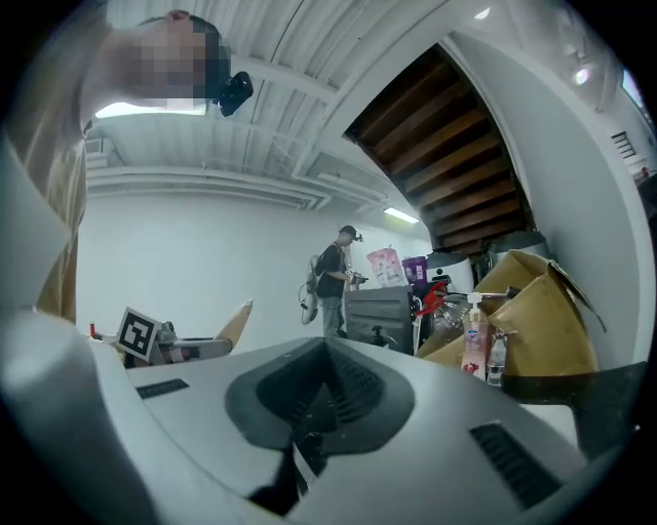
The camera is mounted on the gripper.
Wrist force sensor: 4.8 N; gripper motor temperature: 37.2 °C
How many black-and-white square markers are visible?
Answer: There is one black-and-white square marker.
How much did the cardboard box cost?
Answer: Can't tell its price from a photo.
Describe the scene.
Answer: A wide fisheye view shows a white-walled room with a white ceiling and the slatted underside of something like a staircase. A person with a cap and a backpack stands in the background, and another person leans in close at the upper left. On the right are a cardboard box, a clear pump bottle and other assorted items.
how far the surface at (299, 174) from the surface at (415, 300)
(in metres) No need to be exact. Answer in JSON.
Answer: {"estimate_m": 2.0}
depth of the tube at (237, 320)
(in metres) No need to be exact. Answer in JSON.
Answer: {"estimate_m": 0.3}
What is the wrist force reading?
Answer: 4.8 N
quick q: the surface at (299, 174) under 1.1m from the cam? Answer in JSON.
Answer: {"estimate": false}
